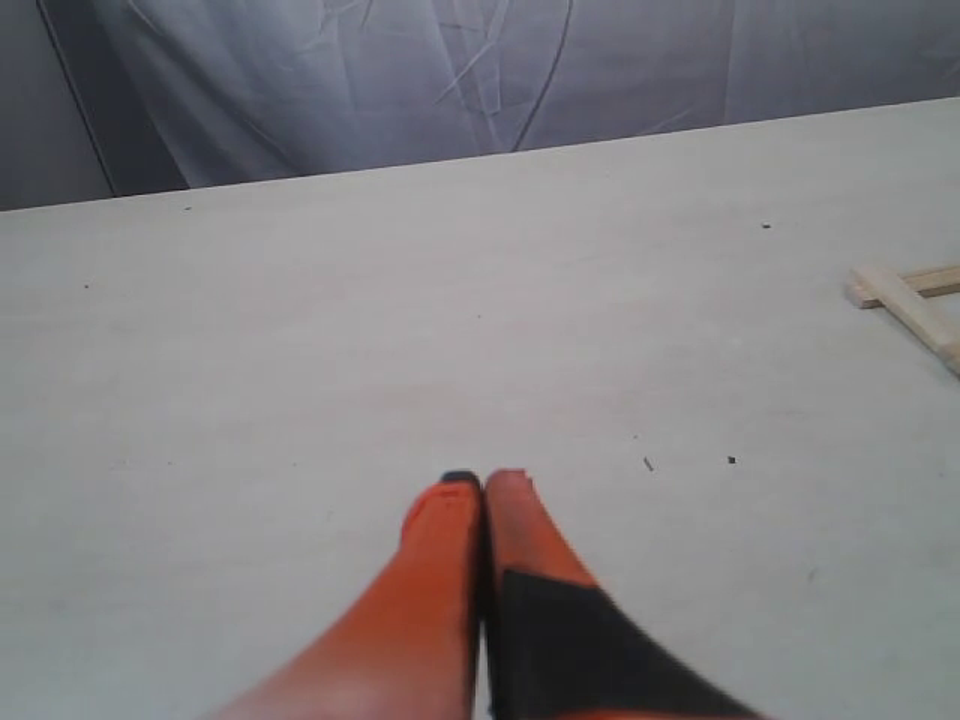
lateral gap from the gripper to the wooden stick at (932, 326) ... right: 24.9 centimetres
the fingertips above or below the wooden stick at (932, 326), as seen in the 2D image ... below
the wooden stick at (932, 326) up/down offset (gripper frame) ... down: 7.3 centimetres
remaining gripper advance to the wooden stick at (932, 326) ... 28.6 centimetres
